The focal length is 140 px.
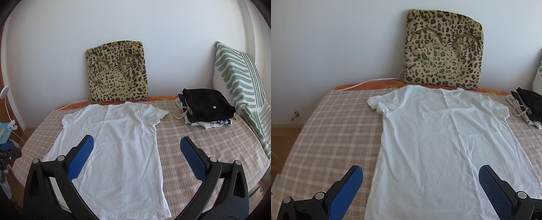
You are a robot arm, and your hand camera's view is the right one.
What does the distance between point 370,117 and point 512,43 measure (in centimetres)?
84.5

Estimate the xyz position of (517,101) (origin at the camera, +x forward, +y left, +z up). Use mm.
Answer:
(477, -497, 54)

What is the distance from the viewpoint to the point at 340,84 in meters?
0.697

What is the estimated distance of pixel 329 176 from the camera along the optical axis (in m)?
0.250

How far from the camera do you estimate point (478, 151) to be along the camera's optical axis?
0.304 m

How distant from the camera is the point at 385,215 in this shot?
186 millimetres

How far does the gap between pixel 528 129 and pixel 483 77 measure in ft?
1.340

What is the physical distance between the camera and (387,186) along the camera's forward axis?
23.6 centimetres

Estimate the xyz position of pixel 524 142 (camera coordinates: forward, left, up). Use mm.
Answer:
(326, -396, -98)

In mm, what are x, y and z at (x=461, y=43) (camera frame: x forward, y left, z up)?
(535, -237, 311)

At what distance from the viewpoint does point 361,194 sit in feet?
0.733

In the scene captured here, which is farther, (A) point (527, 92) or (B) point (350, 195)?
(A) point (527, 92)

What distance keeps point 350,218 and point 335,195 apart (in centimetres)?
19.6

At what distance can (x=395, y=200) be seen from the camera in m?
0.212

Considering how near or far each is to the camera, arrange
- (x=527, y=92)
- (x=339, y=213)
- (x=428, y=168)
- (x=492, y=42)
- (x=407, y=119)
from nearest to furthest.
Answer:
1. (x=339, y=213)
2. (x=428, y=168)
3. (x=407, y=119)
4. (x=527, y=92)
5. (x=492, y=42)

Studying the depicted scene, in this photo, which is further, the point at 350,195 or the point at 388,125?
the point at 388,125

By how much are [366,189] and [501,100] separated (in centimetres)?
67.1

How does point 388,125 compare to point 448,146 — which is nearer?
point 448,146

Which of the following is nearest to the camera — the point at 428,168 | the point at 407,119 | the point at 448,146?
the point at 428,168

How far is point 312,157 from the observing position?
29.0cm

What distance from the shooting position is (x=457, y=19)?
19.30 inches

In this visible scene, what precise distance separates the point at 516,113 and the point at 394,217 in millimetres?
597

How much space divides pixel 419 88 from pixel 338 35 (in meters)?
0.494
